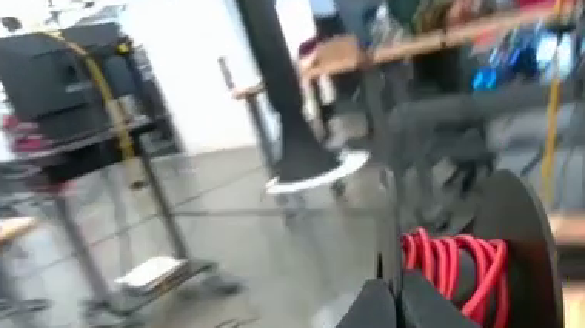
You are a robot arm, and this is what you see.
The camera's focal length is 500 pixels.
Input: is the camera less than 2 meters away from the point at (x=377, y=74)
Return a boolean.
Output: false
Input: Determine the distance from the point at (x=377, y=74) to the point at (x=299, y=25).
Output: 2.93 meters
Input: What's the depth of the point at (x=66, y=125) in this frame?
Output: 2.48 meters
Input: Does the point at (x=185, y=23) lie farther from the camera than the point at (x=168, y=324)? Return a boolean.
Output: true
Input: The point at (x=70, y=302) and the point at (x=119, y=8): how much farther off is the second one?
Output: 2.67 meters
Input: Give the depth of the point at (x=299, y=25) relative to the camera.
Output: 5.27 meters
